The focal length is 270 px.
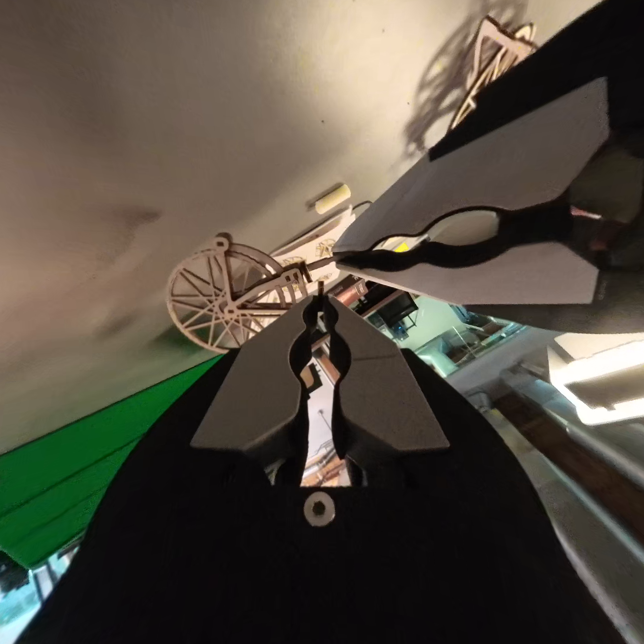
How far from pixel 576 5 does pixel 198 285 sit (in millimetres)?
312

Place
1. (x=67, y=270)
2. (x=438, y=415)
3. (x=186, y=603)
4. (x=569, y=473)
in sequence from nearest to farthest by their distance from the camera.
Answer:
(x=186, y=603) → (x=438, y=415) → (x=67, y=270) → (x=569, y=473)

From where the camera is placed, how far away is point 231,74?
9.2 cm

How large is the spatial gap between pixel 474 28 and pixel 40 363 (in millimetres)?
314

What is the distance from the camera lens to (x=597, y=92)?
64 mm

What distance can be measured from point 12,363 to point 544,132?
0.26 metres

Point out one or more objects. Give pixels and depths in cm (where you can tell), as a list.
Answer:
- pale roll [331,200]: 19.9 cm
- green mat [69,435]: 28.2 cm
- cut-out wooden sheet [494,52]
- wheel [212,296]: 14.5 cm
- bar [319,265]: 14.9 cm

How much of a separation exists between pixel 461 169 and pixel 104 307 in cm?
19.0

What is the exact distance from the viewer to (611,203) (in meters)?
0.08

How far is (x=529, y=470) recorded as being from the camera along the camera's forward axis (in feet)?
8.61

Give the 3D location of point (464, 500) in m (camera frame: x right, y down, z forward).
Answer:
(0.029, 0.036, 0.055)

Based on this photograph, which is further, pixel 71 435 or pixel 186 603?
pixel 71 435

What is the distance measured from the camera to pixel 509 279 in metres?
0.10

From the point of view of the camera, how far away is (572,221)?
0.290 ft

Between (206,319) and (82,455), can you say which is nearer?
(206,319)

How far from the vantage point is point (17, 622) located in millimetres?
3826

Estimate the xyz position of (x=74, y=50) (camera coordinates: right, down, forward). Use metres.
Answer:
(-0.061, -0.067, 0.066)

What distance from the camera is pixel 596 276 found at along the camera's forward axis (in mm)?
85
